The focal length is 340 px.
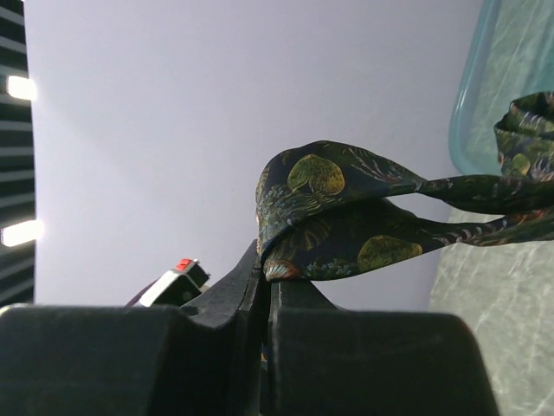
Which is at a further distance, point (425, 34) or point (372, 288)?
point (372, 288)

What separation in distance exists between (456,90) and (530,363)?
1.516 feet

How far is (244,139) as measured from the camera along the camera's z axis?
674 mm

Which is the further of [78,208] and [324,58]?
[78,208]

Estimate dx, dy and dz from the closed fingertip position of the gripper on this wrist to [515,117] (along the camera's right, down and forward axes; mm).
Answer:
(194, -91, 125)

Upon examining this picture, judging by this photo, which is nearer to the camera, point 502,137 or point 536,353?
point 502,137

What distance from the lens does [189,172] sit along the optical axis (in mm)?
695

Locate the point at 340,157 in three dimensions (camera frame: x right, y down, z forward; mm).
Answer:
(21, -18, 124)

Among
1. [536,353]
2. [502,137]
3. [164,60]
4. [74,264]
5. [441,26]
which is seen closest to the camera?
[502,137]

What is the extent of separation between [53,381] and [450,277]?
0.644 meters

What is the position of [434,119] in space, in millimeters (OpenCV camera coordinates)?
(281, -162, 632)

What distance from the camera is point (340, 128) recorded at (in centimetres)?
65.4

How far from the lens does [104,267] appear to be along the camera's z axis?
755 mm

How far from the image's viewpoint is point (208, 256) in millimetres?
724

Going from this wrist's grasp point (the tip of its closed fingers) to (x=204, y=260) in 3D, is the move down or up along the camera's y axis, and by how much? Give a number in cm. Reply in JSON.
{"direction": "down", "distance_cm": 9.7}

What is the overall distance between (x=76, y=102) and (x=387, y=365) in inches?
32.50

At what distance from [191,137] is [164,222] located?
0.189 metres

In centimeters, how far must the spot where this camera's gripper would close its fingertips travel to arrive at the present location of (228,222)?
56.7

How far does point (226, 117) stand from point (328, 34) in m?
0.247

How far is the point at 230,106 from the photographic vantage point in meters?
0.666

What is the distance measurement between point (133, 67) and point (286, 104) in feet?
1.030

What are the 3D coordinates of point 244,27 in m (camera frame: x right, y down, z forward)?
(-0.073, -0.338, 0.639)

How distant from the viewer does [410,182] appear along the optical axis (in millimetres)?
116

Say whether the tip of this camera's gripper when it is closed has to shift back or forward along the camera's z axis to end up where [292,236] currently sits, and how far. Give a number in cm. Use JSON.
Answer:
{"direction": "back", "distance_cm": 4.1}

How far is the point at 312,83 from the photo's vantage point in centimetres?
64.6

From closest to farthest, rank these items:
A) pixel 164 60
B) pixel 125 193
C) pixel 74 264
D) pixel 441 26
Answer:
pixel 441 26 < pixel 164 60 < pixel 125 193 < pixel 74 264

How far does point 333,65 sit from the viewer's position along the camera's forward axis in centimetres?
63.6
